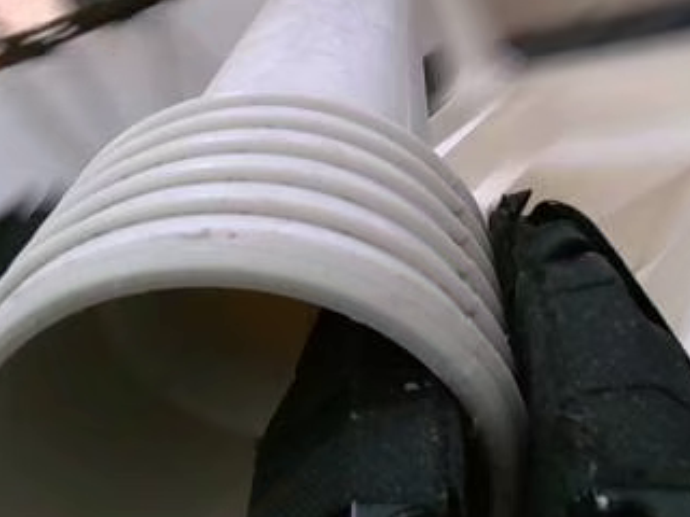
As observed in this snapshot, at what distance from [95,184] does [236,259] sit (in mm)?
20

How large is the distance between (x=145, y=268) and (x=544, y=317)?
31mm

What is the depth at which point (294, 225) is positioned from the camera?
0.210 ft

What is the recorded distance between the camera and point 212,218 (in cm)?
6.5

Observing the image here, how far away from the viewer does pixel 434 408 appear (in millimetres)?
63

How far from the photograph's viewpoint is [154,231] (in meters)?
0.064

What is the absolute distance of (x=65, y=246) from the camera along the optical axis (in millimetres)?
67

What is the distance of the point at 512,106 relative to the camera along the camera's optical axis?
0.569 m

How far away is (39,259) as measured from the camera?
0.068 meters

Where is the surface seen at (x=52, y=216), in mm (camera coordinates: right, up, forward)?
(-23, 4, 72)

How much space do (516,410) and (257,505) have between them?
0.020 meters

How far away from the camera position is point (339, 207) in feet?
0.220

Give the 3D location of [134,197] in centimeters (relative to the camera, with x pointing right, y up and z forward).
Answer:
(-1.7, 0.5, 7.0)

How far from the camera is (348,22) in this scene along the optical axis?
0.421ft

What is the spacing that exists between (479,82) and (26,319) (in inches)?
23.19

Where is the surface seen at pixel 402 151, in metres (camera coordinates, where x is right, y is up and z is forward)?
(0.005, 0.010, 0.080)
